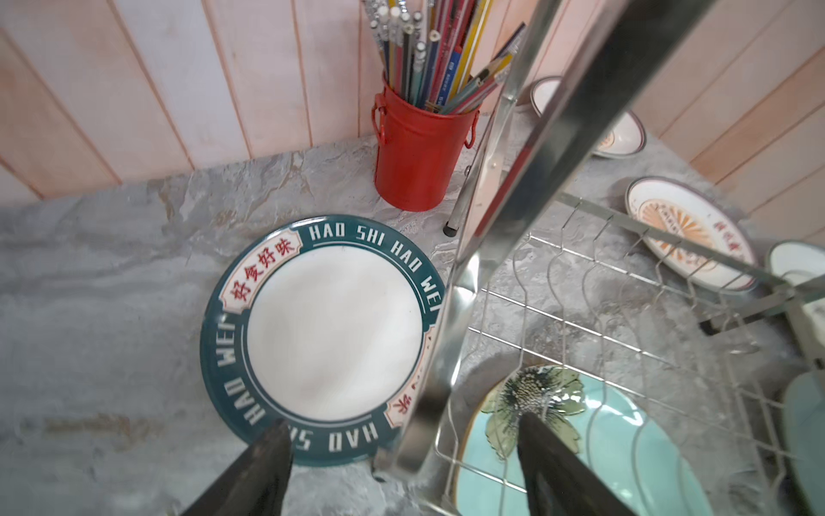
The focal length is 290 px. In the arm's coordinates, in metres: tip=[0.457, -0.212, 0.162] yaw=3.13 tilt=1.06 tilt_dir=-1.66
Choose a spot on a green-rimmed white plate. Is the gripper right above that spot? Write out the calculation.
Green-rimmed white plate: pixel (334, 330)
Spot straight below the gripper: (376, 456)
Gap right in the picture ≈ -0.041 m
Gap up in the picture ≈ 0.091 m
Picture right, in the arm's axes = (cos(yaw), sin(yaw)) = (cos(3.13), sin(3.13)) = (-1.000, 0.012)
Picture up, in the arm's axes = (-sin(yaw), cos(yaw)) = (-0.012, -1.000)
Move = gap right × picture right + gap up × picture up = -0.041 × (-1.000, 0.012) + 0.091 × (-0.012, -1.000) = (0.040, -0.091) m
Goal = tip + move = (0.457, -0.212) + (0.040, -0.091) = (0.497, -0.303) m
Distance to move = √(0.040² + (-0.091)²) = 0.099 m
Lined up (within 0.02 m)? 0.099 ≥ 0.02, so no
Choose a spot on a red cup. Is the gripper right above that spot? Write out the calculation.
Red cup: pixel (415, 152)
Spot straight below the gripper: (376, 456)
Gap right in the picture ≈ 0.023 m
Gap up in the picture ≈ 0.230 m
Picture right, in the arm's axes = (cos(yaw), sin(yaw)) = (cos(3.13), sin(3.13)) = (-1.000, 0.012)
Picture up, in the arm's axes = (-sin(yaw), cos(yaw)) = (-0.012, -1.000)
Move = gap right × picture right + gap up × picture up = 0.023 × (-1.000, 0.012) + 0.230 × (-0.012, -1.000) = (-0.026, -0.230) m
Goal = tip + move = (0.457, -0.212) + (-0.026, -0.230) = (0.431, -0.442) m
Distance to move = √((-0.026)² + (-0.230)²) = 0.231 m
Lined up (within 0.02 m)? 0.231 ≥ 0.02, so no
